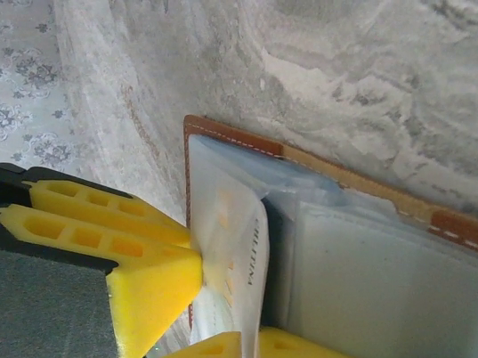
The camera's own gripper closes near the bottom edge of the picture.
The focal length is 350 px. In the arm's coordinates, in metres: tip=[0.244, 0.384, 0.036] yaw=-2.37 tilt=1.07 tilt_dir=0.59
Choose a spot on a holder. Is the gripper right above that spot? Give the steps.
Holder: pixel (456, 227)
Spot straight below the gripper: (250, 344)
Gap right in the image ≈ 0.040 m
Gap up in the image ≈ 0.042 m
Image right, in the arm's axes = (cos(yaw), sin(yaw)) = (cos(-2.37), sin(-2.37)) = (-0.717, -0.697)
Image up, in the arm's axes = (-sin(yaw), cos(yaw)) = (0.697, -0.717)
Move = gap right × image right + gap up × image up = 0.040 × (-0.717, -0.697) + 0.042 × (0.697, -0.717) = (0.001, -0.058) m
Goal = tip + move = (0.244, 0.384) + (0.001, -0.058) = (0.245, 0.326) m
Length of the move = √(0.001² + (-0.058)²) = 0.058 m
Lined up (within 0.02 m)? 0.058 ≥ 0.02, so no
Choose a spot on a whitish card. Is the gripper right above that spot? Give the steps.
Whitish card: pixel (244, 259)
Spot straight below the gripper: (250, 344)
Gap right in the image ≈ -0.004 m
Gap up in the image ≈ 0.023 m
Image right, in the arm's axes = (cos(yaw), sin(yaw)) = (cos(-2.37), sin(-2.37)) = (-0.717, -0.697)
Image up, in the arm's axes = (-sin(yaw), cos(yaw)) = (0.697, -0.717)
Move = gap right × image right + gap up × image up = -0.004 × (-0.717, -0.697) + 0.023 × (0.697, -0.717) = (0.019, -0.014) m
Goal = tip + move = (0.244, 0.384) + (0.019, -0.014) = (0.263, 0.370) m
Length of the move = √(0.019² + (-0.014)²) = 0.024 m
Lined up (within 0.02 m)? 0.024 ≥ 0.02, so no
